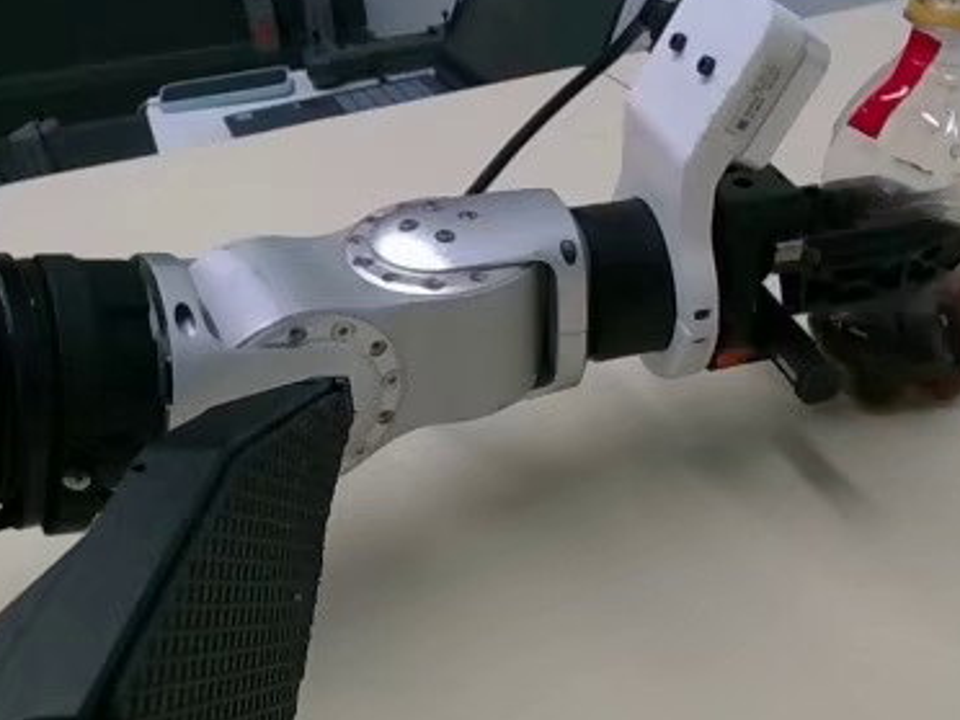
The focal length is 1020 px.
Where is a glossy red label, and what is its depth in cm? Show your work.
Pixel: (920, 52)
Edge pixels: (862, 131), (930, 37)
Size in the image = sqrt((930 - 862)^2 + (131 - 37)^2) = 116 px
True size: about 3.5 cm
Distance from the camera = focal length * true size / size in the image = 1020 * 3.5 / 116 = 30.8 cm
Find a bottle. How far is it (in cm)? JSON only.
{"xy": [938, 138], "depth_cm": 30.8}
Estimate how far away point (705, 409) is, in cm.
36.0
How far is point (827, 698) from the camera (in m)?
0.258
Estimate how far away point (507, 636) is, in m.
0.278
